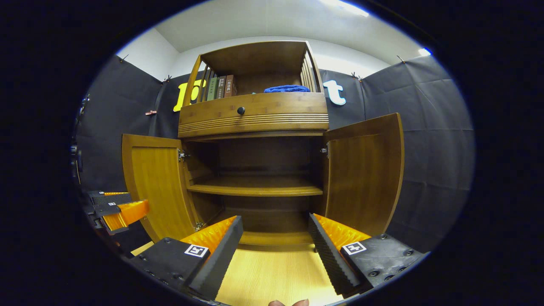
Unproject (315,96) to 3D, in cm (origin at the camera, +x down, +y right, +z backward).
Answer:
(-23.8, 14.8, -42.1)

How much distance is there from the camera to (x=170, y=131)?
2.840 ft

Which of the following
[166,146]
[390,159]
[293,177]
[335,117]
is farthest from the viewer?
[335,117]

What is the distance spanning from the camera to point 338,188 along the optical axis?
1.159 feet

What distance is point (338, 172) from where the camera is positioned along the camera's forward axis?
0.36 m

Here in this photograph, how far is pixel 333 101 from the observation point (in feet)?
3.33

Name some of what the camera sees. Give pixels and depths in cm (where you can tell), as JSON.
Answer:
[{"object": "shoe cabinet", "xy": [259, 161], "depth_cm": 82.1}, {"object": "pale wooden floor", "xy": [272, 276]}]

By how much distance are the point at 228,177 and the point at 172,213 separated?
401 mm

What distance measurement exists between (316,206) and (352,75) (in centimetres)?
153.5

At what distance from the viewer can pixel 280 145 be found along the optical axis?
818 millimetres

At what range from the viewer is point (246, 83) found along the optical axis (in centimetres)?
81.1

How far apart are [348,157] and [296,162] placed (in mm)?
520

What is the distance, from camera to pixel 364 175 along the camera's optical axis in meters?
0.23

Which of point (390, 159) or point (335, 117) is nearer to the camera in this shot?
point (390, 159)

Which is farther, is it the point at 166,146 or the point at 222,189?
the point at 222,189

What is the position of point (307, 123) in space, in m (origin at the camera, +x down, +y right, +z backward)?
(-0.121, 0.113, -0.419)

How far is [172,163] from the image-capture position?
39.2cm

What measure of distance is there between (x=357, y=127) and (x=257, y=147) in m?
0.63
